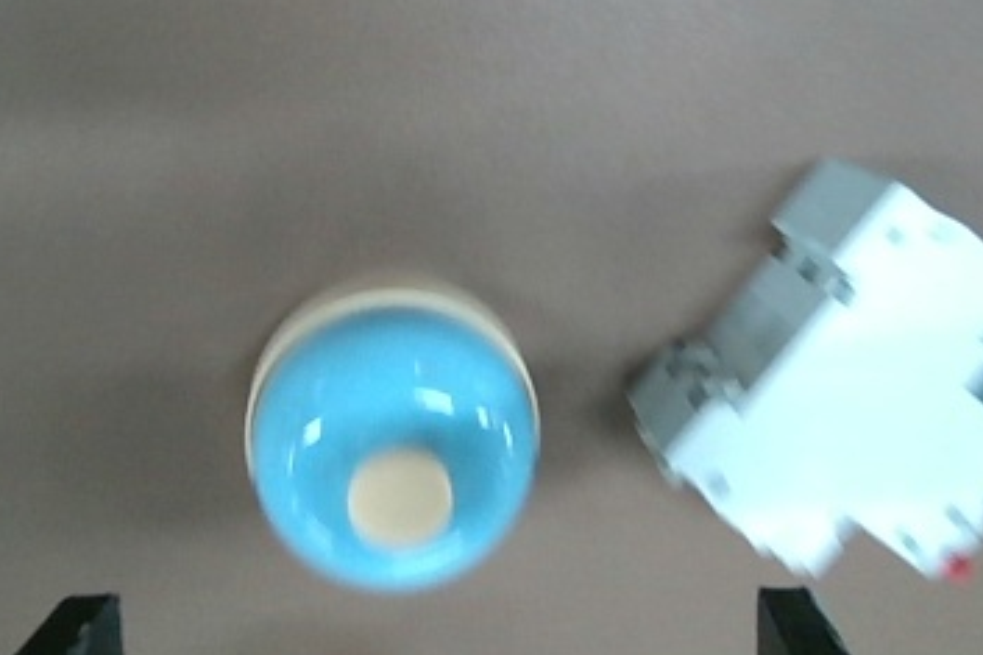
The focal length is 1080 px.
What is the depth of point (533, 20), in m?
0.227
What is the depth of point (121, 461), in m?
0.236
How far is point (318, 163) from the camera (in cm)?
22.8
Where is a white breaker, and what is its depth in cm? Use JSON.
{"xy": [847, 394], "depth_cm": 21.8}
